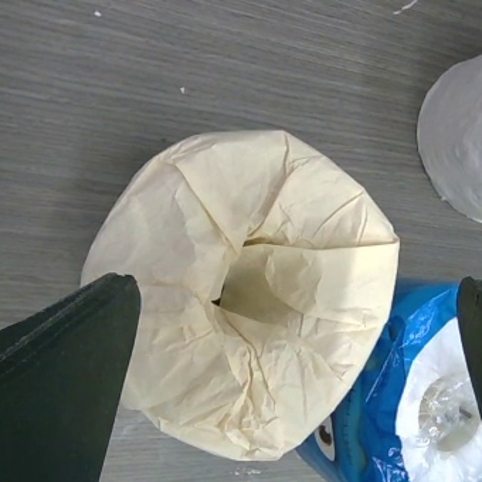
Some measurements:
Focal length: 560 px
Someone wants to drag the cream roll located at (244,289) to the blue-wrapped roll located at (450,427). Do they drag it right or left in the picture?
=> right
Given a 70mm finger opening, is the cream roll located at (244,289) narrow enough? Reply YES or NO.
=> NO
On screen, relative to the blue-wrapped roll located at (450,427), is the cream roll located at (244,289) up or down?
=> up
